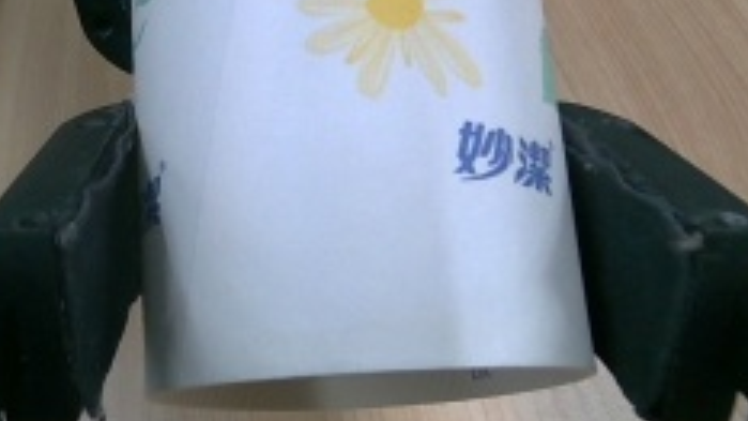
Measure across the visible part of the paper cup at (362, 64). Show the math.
Actual size ≈ 4.7 cm
Opposite edges: (136, 77), (543, 55)
Size in pixels = √((543 − 136)² + (77 − 55)²) = 408 px
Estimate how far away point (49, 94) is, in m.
0.311
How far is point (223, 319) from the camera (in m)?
0.068
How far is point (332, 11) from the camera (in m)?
0.072
